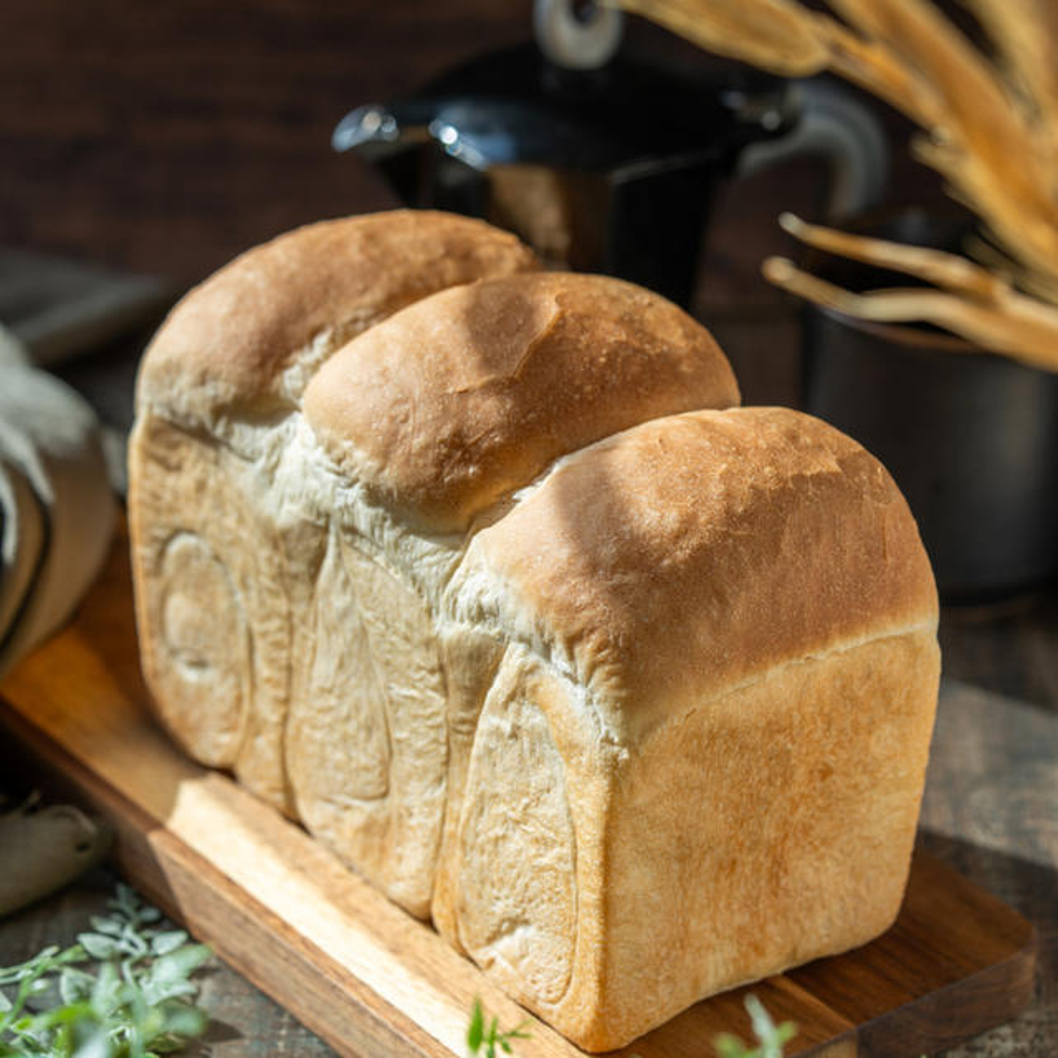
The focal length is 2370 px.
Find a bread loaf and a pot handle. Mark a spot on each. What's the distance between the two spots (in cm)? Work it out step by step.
Bread loaf: at (533, 617), depth ~ 45.0 cm
Pot handle: at (830, 142), depth ~ 74.7 cm
Difference in the image plane ~ 16.8 cm
Depth difference = 74.7 - 45.0 = 29.7 cm
Straight-line distance = sqrt(difference in the image plane**2 + depth difference**2) = sqrt(16.8**2 + 29.7**2) = 34.1 cm
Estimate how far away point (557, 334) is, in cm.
49.2
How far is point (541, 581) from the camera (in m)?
0.448
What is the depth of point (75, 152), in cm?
91.3
